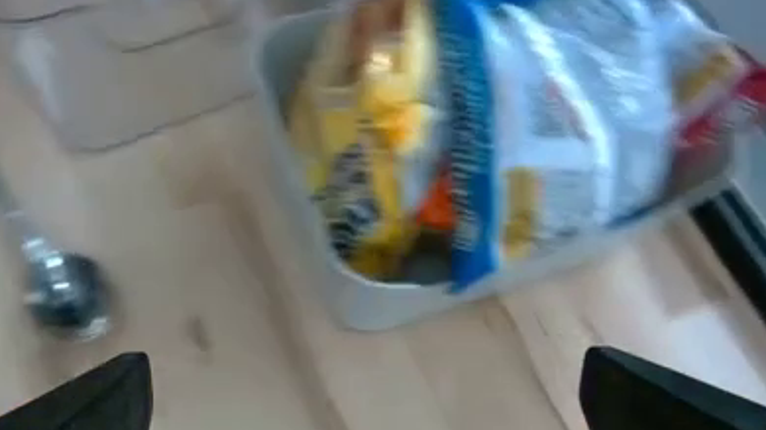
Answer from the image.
Q: Still short of the snack bag at <368, 116> after the jaws advance 24 centimetres straight ahead?
[A] No
[B] Yes
A: [A] No
